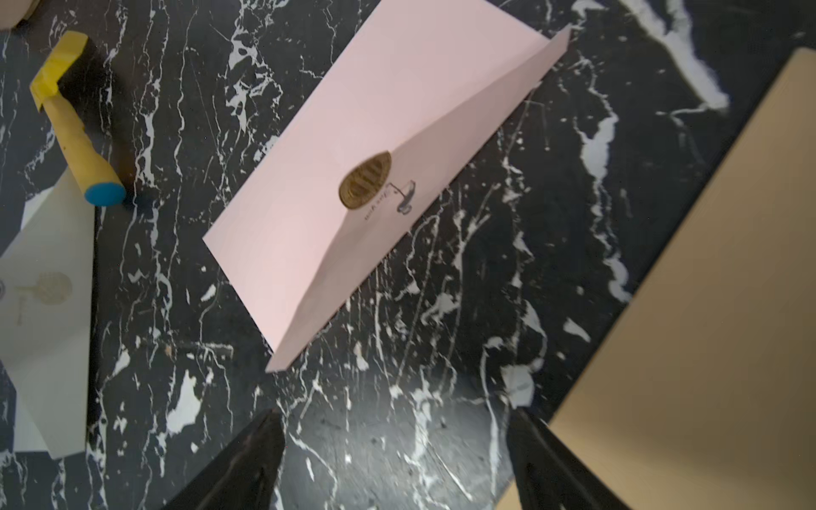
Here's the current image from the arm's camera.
Query: Is the tool tip left of the brown kraft paper envelope at 706,310?
(A) No
(B) Yes
Result: (B) Yes
Query: Report the distance the brown kraft paper envelope at 706,310 lies ahead of the fingertips along the gripper's heading.
(A) 0.059 m
(B) 0.033 m
(C) 0.018 m
Result: (B) 0.033 m
Query: Vertically, in the gripper's view, how far is the brown kraft paper envelope at 706,310 from the jaws' center line, in meters?
Result: 0.019 m up.
